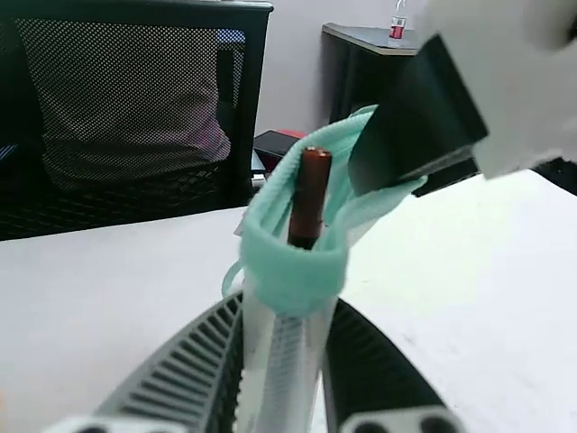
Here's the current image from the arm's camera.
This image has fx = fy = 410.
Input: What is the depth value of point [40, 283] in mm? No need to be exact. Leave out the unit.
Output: 390
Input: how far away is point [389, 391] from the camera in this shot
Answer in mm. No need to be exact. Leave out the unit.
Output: 89
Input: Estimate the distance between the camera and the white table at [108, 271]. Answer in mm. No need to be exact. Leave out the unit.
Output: 405
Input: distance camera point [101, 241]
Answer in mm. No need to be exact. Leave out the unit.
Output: 446
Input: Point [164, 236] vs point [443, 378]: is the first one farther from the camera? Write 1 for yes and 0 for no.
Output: 1
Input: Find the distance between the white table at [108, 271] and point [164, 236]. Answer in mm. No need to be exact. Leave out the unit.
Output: 70
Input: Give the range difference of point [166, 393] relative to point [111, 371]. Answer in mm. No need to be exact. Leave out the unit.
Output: -226
